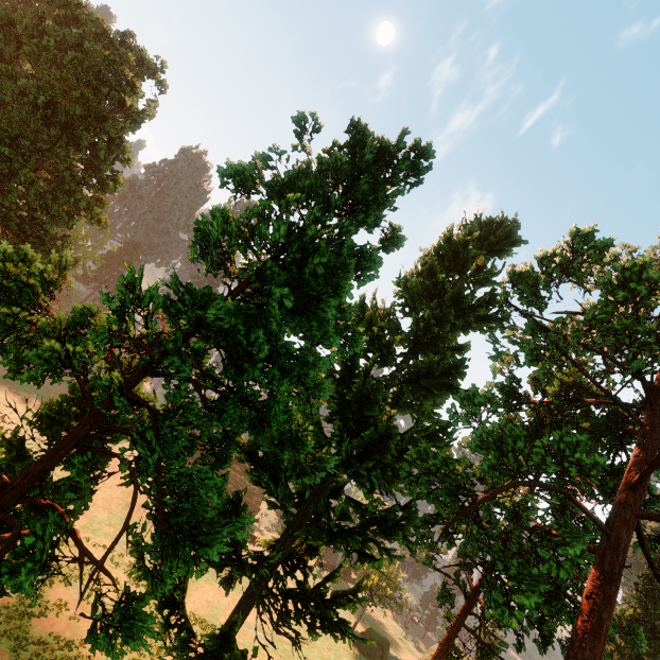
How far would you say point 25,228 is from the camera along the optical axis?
21.4m

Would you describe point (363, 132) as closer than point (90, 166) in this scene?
Yes

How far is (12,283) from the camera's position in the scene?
666 centimetres

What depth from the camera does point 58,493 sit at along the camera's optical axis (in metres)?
13.7

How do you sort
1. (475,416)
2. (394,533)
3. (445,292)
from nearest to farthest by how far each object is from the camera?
(394,533)
(475,416)
(445,292)

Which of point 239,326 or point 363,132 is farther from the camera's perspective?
point 363,132

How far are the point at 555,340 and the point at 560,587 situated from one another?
11535 millimetres

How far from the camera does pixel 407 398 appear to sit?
17.5 m

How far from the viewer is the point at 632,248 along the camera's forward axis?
18.4 m

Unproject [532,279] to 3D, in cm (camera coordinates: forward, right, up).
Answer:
(1335, 790, 198)

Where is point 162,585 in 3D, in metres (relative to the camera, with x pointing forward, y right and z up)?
(6.72, -3.32, -5.07)

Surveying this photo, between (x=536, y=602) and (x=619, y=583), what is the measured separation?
3.77 meters

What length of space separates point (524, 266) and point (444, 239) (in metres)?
5.51

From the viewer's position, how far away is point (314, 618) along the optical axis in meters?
14.2

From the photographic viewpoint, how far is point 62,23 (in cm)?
2959

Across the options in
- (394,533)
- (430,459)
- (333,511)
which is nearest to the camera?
(430,459)

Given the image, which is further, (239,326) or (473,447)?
(473,447)

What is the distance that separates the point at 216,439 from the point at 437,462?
719 cm

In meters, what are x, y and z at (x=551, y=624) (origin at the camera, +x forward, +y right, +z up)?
(15.41, 9.96, -13.26)

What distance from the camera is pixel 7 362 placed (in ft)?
27.0

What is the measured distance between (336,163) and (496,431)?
36.8ft

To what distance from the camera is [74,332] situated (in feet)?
27.2

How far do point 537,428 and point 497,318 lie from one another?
760 cm
